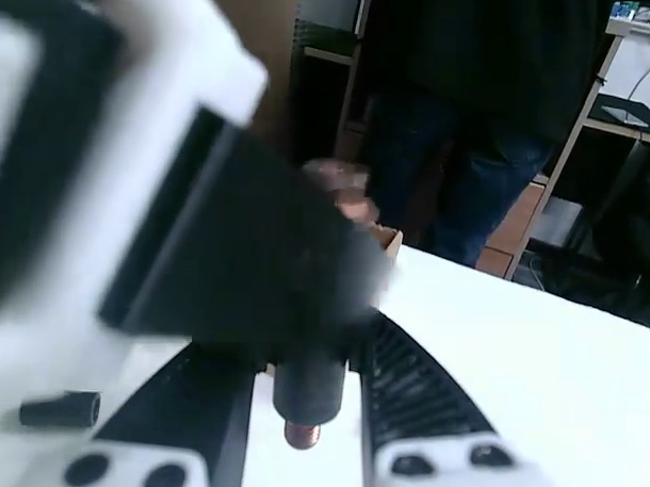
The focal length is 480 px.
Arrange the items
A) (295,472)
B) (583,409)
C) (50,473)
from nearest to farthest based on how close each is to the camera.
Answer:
(50,473), (295,472), (583,409)

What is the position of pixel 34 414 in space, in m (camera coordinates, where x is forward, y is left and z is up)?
(0.245, 0.147, -0.086)

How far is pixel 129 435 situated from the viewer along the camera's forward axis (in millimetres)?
84

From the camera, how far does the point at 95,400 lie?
261 millimetres

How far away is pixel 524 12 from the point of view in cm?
83.0

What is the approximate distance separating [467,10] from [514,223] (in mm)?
641

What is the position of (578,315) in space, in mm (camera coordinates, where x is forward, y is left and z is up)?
(464, -244, -70)

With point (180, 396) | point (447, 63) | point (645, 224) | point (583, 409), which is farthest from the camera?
point (645, 224)

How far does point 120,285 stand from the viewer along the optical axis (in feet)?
0.227

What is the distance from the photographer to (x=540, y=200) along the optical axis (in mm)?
1282

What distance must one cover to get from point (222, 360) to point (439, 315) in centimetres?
33.8

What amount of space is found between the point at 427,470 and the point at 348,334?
0.054 m

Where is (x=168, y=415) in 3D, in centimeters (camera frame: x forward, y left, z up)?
(9.0, 2.9, -3.2)

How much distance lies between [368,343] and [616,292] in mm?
2047

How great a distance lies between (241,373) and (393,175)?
0.998 meters

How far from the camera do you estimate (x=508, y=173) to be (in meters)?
0.981

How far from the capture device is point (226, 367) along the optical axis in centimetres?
10.6

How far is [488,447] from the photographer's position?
0.262 ft

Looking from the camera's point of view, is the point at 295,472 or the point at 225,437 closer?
the point at 225,437

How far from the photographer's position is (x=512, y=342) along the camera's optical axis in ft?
1.339

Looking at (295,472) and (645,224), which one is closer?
(295,472)

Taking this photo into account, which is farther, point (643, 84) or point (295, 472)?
point (643, 84)

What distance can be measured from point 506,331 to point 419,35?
2.184 ft
